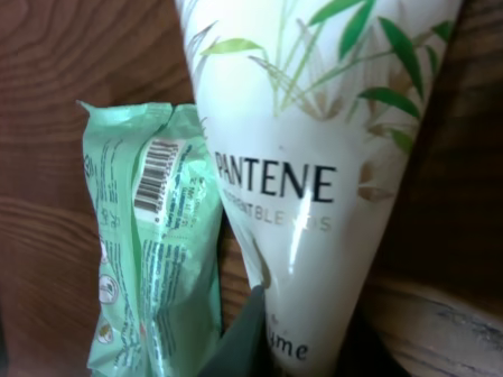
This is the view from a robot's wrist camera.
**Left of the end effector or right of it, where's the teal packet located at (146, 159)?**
Compared with the jaws, the teal packet located at (146, 159) is off to the left.

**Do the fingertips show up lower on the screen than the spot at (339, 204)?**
Yes.

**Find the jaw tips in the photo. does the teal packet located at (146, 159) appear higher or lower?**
In the photo, the teal packet located at (146, 159) appears higher than the jaw tips.

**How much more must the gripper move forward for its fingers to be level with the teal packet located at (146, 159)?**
The approach depth from the fingertips to the teal packet located at (146, 159) is about 4.7 centimeters.

